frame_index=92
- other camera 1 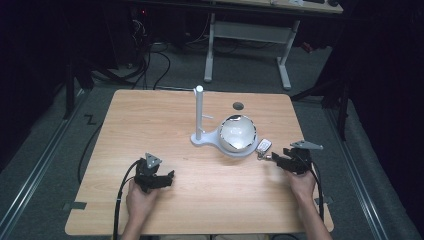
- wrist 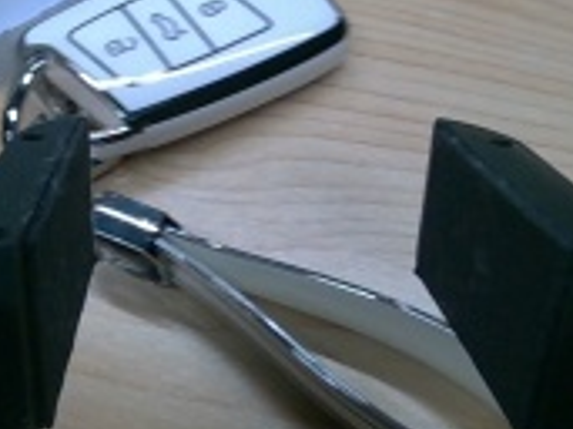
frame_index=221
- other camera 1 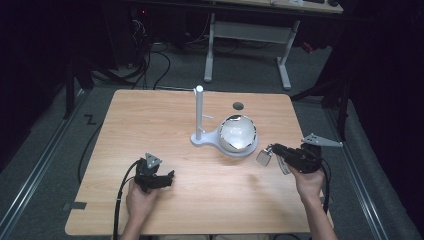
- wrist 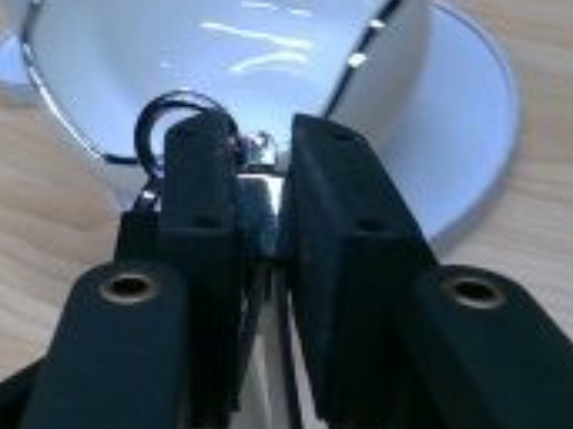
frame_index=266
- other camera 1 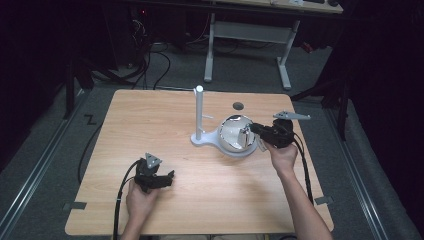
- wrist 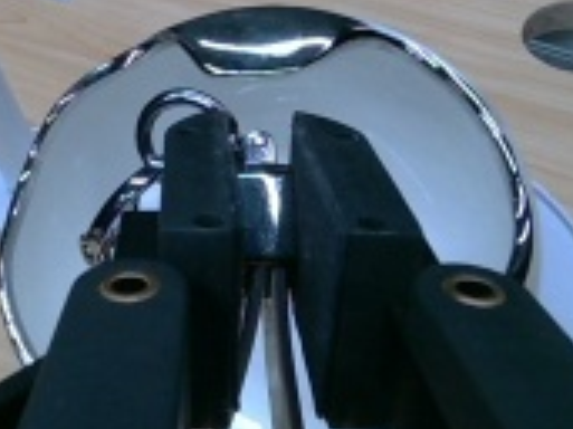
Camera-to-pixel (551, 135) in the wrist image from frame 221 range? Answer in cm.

In camera coordinates, pixel (551, 135) in the wrist image from frame 221 has a depth of 28.8 cm.

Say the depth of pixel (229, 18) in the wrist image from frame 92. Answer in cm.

Pixel (229, 18) in the wrist image from frame 92 appears at a camera distance of 15.2 cm.

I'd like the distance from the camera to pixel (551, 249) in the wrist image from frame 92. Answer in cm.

Seen from the camera, pixel (551, 249) in the wrist image from frame 92 lies at a depth of 7.9 cm.

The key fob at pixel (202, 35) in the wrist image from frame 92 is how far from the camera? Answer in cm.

In camera coordinates, the key fob at pixel (202, 35) in the wrist image from frame 92 has a depth of 15.0 cm.

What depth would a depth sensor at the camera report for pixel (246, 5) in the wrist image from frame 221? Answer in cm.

Along the camera's viewing axis, pixel (246, 5) in the wrist image from frame 221 is 29.3 cm out.

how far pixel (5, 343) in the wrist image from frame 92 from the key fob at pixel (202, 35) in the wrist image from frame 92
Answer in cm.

The direct distance between pixel (5, 343) in the wrist image from frame 92 and the key fob at pixel (202, 35) in the wrist image from frame 92 works out to 9.3 cm.

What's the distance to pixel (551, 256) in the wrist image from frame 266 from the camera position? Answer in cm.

Relative to the camera, pixel (551, 256) in the wrist image from frame 266 sits at a depth of 25.2 cm.

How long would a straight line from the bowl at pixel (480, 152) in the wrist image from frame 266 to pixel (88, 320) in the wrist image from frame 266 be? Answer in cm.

The bowl at pixel (480, 152) in the wrist image from frame 266 and pixel (88, 320) in the wrist image from frame 266 are 13.0 cm apart.

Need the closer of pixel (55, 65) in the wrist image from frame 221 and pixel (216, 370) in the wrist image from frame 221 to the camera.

When pixel (55, 65) in the wrist image from frame 221 and pixel (216, 370) in the wrist image from frame 221 are compared by distance to the camera, the closer is pixel (216, 370) in the wrist image from frame 221.

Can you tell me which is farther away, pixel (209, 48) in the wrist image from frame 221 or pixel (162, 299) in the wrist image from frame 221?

Comparing pixel (209, 48) in the wrist image from frame 221 with pixel (162, 299) in the wrist image from frame 221, the object at greater depth is pixel (209, 48) in the wrist image from frame 221.

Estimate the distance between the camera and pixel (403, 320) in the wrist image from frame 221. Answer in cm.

Pixel (403, 320) in the wrist image from frame 221 sits 8.0 cm from the camera.

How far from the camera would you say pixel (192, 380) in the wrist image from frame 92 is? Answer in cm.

By my estimate, pixel (192, 380) in the wrist image from frame 92 is 13.4 cm from the camera.

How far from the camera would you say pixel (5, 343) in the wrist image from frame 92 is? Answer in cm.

Looking through the camera, pixel (5, 343) in the wrist image from frame 92 is about 7.3 cm away.

